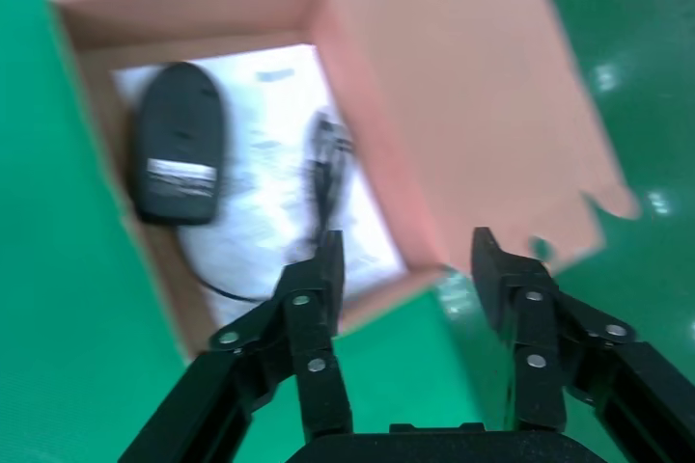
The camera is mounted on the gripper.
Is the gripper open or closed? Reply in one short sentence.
The gripper is open.

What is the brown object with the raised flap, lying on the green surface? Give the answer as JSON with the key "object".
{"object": "cardboard box"}

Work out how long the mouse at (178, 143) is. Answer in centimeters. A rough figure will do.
12 centimetres

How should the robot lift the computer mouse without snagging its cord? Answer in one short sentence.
Grip it gently by the sides of its body and lift slowly so the cable can follow freely.

